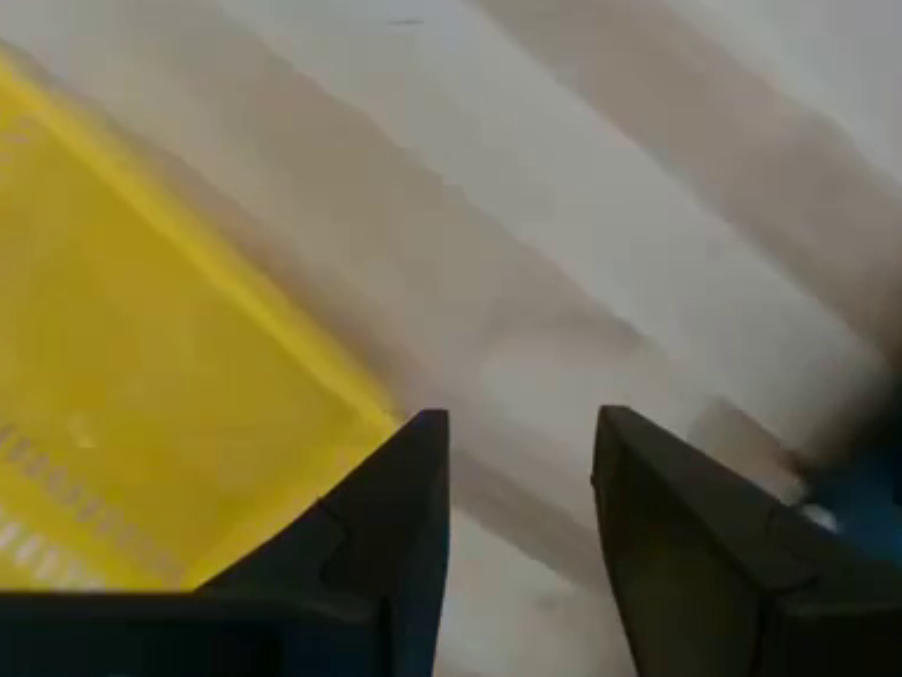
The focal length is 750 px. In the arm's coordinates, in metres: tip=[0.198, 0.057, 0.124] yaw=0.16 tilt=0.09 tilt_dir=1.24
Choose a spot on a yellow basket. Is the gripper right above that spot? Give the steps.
Yellow basket: pixel (3, 350)
Spot straight below the gripper: (469, 246)
Offset right in the picture ≈ -0.148 m
Offset up in the picture ≈ -0.030 m
Picture right, in the arm's axes = (cos(yaw), sin(yaw)) = (cos(0.16), sin(0.16)) = (0.987, 0.159)
Picture up, in the arm's axes = (-sin(yaw), cos(yaw)) = (-0.159, 0.987)
Move = offset right × picture right + offset up × picture up = -0.148 × (0.987, 0.159) + (-0.030) × (-0.159, 0.987) = (-0.141, -0.053) m
Goal = tip + move = (0.198, 0.057) + (-0.141, -0.053) = (0.057, 0.004) m
Distance to move = √((-0.141)² + (-0.053)²) = 0.151 m
Lined up (within 0.02 m)? 0.151 ≥ 0.02, so no
